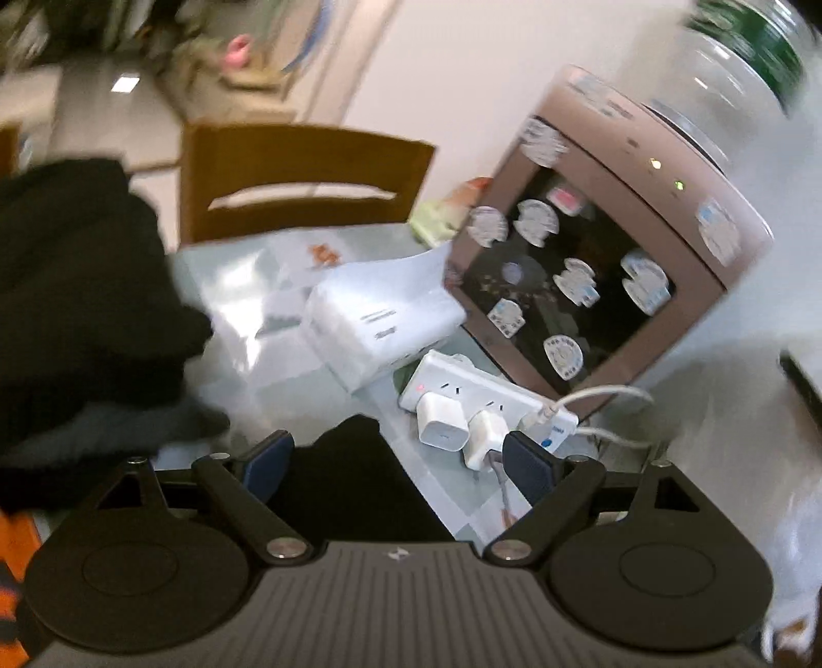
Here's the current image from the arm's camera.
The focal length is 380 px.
Operator: the tissue box broader than 200 mm
Options: Yes | No
Robot: No
Operator: In three-dimensional space, how far apart are the tissue box at (375,316) and the black garment at (95,323)?
Options: 226 mm | 61 mm | 117 mm | 32 mm
Robot: 226 mm
Operator: How long is it, the tissue box?
Options: 210 mm | 146 mm
Robot: 146 mm
Operator: What distance is the black garment at (95,323) from the camera at?
Options: 165 mm | 77 mm
Robot: 165 mm
Operator: i need the depth for the tissue box
Options: 333 mm | 601 mm
Robot: 333 mm
